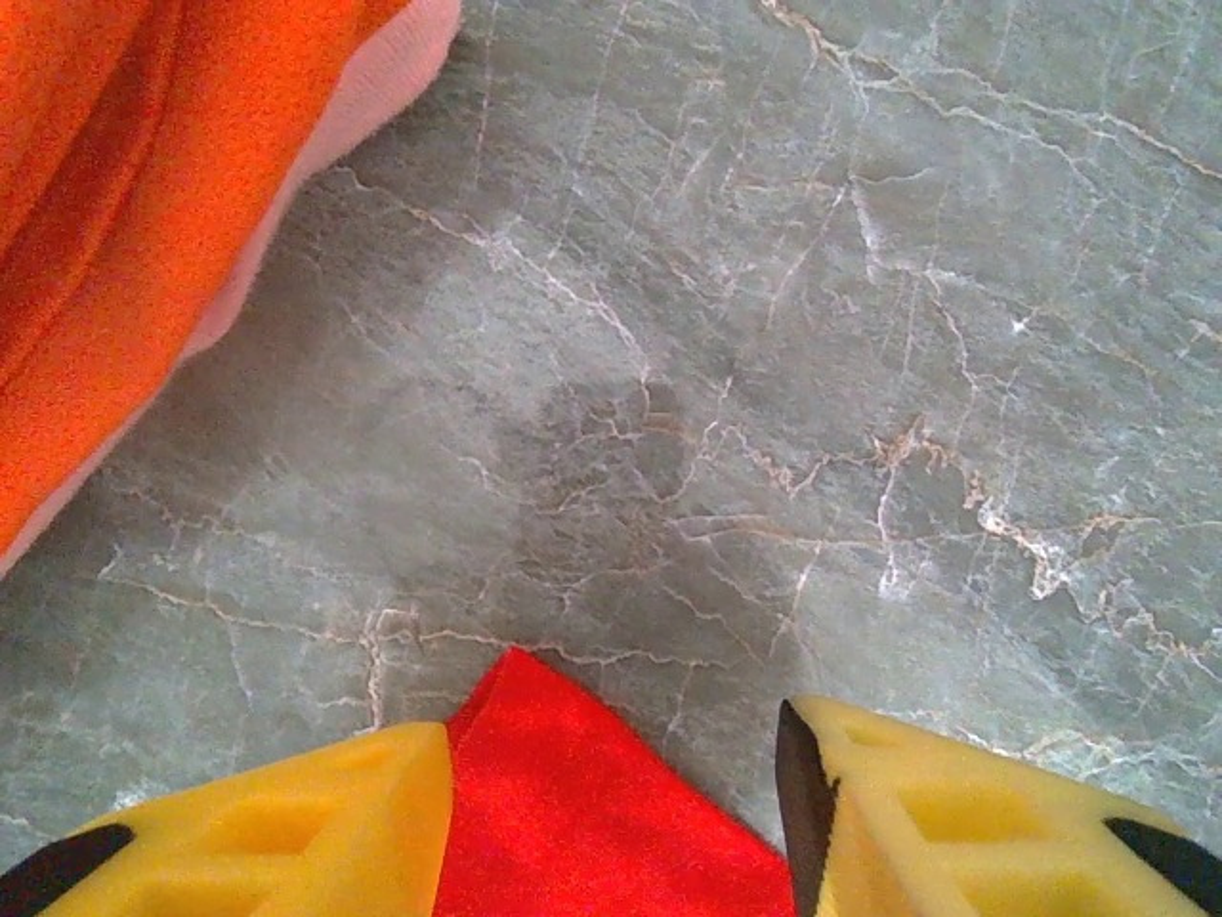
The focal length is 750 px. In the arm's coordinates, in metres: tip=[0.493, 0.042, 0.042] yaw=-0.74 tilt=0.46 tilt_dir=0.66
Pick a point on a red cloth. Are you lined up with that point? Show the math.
Red cloth: at (575, 822)
Going straight down, the gripper lands at: (600, 677)
Offset right in the image ≈ -0.005 m
Offset up in the image ≈ -0.023 m
Image right, in the arm's axes = (cos(yaw), sin(yaw)) = (cos(-0.74), sin(-0.74)) = (0.738, -0.674)
Image up, in the arm's axes = (-sin(yaw), cos(yaw)) = (0.674, 0.738)
Move = offset right × image right + offset up × image up = -0.005 × (0.738, -0.674) + (-0.023) × (0.674, 0.738) = (-0.019, -0.014) m
Target = tip + move = (0.493, 0.042) + (-0.019, -0.014) = (0.474, 0.028) m
Distance to move = √((-0.019)² + (-0.014)²) = 0.024 m
Lined up (within 0.02 m)? 0.024 ≥ 0.02, so no
